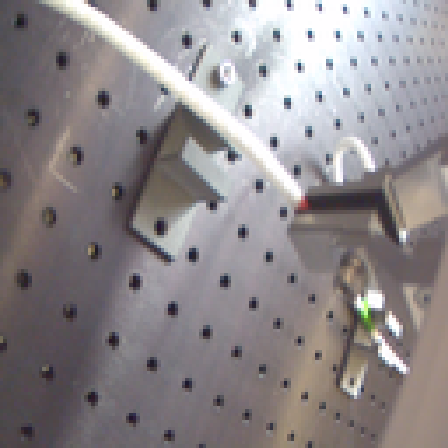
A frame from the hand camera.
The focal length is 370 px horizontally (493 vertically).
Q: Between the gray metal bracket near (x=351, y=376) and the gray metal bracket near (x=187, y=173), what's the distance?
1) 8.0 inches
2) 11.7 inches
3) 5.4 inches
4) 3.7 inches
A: 1
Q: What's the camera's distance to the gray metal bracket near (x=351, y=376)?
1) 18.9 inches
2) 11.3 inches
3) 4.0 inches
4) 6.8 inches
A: 2
